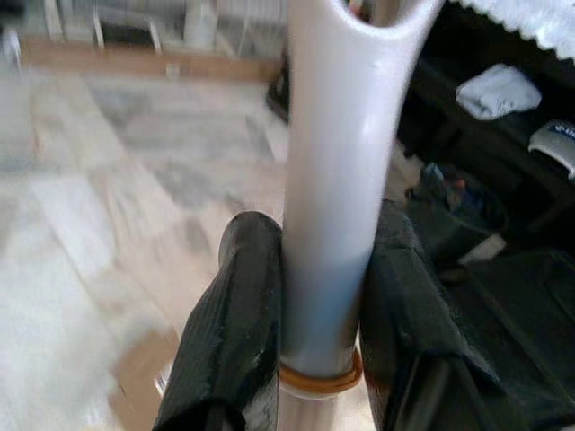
pixel 79,265 z distance from camera: 32.4 in.
true distance pixel 182,234 to pixel 38,195: 14.5 in.
viewer distance to pixel 133,338: 29.6 in.
pixel 38,195 camera distance: 35.5 in.
pixel 520,74 behind pixel 149,364 (depth): 17.9 in.
distance pixel 133,338 to pixel 79,265: 8.8 in.
estimated depth of pixel 491,90: 41.2 in.
depth reading for pixel 182,234: 37.7 in.
